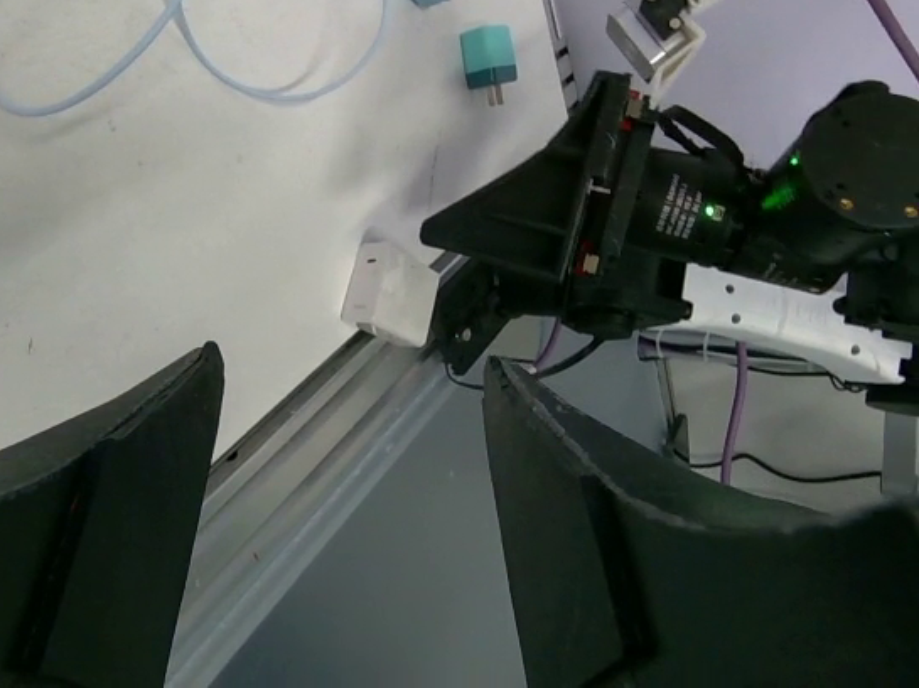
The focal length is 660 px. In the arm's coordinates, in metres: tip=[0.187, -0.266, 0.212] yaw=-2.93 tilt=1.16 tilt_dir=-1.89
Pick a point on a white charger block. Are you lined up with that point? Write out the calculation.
White charger block: pixel (390, 299)
Where the gripper would land, going straight down: (9, 335)
Offset right in the picture: about 0.219 m
Offset up in the picture: about 0.019 m
Picture right, in the arm's axes = (cos(yaw), sin(yaw)) = (cos(-2.93), sin(-2.93)) = (-0.978, -0.210)
Picture up, in the arm's axes = (-sin(yaw), cos(yaw)) = (0.210, -0.978)
Move = offset right * picture right + offset up * picture up = 0.219 * (-0.978, -0.210) + 0.019 * (0.210, -0.978) = (-0.210, -0.065) m
Target = tip + move = (0.187, -0.266) + (-0.210, -0.065) = (-0.023, -0.331) m
Length of the move = sqrt((-0.210)^2 + (-0.065)^2) = 0.220 m
Lined up (within 0.02 m)? 0.220 >= 0.02, so no
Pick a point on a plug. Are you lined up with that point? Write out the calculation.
Plug: pixel (488, 48)
Where the gripper would land, going straight down: (9, 335)
Offset right in the picture: about 0.331 m
Offset up in the picture: about 0.217 m
Picture right, in the arm's axes = (cos(yaw), sin(yaw)) = (cos(-2.93), sin(-2.93)) = (-0.978, -0.210)
Picture up, in the arm's axes = (-sin(yaw), cos(yaw)) = (0.210, -0.978)
Move = offset right * picture right + offset up * picture up = 0.331 * (-0.978, -0.210) + 0.217 * (0.210, -0.978) = (-0.278, -0.282) m
Target = tip + move = (0.187, -0.266) + (-0.278, -0.282) = (-0.091, -0.548) m
Length of the move = sqrt((-0.278)^2 + (-0.282)^2) = 0.396 m
Lined up (within 0.02 m)? 0.396 >= 0.02, so no
